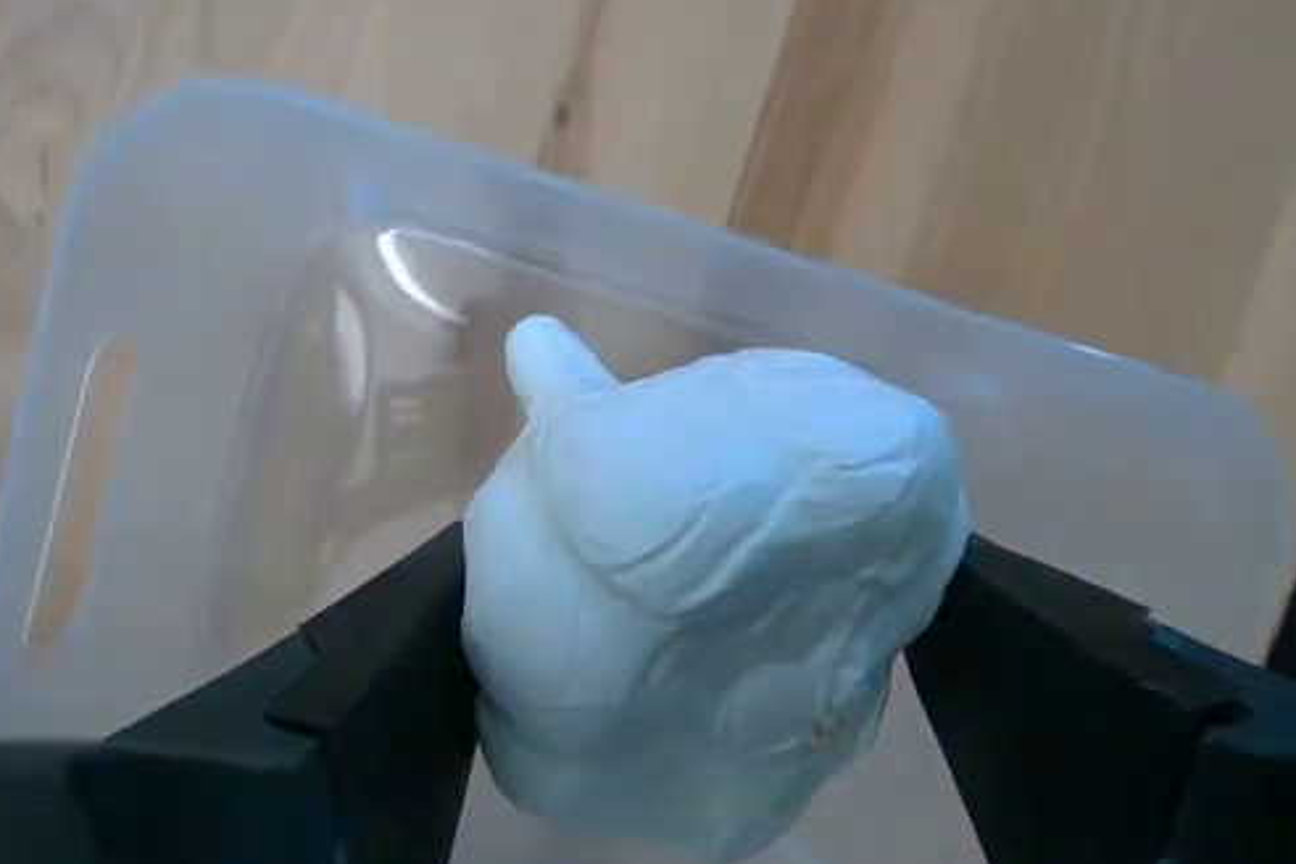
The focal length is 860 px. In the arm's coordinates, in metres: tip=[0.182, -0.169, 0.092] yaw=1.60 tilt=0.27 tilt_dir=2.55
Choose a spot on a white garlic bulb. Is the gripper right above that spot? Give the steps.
White garlic bulb: at (709, 588)
Where the gripper would land: (686, 563)
Gap right in the picture ≈ -0.006 m (measured in the arm's xy plane; from this camera angle, the point appears right of the landing spot)
Gap up in the picture ≈ 0.009 m (measured in the arm's xy plane; from this camera angle, the point appears below the landing spot)
Picture right, in the arm's axes = (cos(yaw), sin(yaw)) = (cos(1.60), sin(1.60)) = (-0.029, 1.000)
Picture up, in the arm's axes = (-sin(yaw), cos(yaw)) = (-1.000, -0.029)
Move = gap right × picture right + gap up × picture up = -0.006 × (-0.029, 1.000) + 0.009 × (-1.000, -0.029) = (-0.009, -0.006) m
Target = tip + move = (0.182, -0.169) + (-0.009, -0.006) = (0.173, -0.175) m
Distance to move = √((-0.009)² + (-0.006)²) = 0.011 m
Lined up (within 0.02 m)? 0.011 < 0.02, so yes
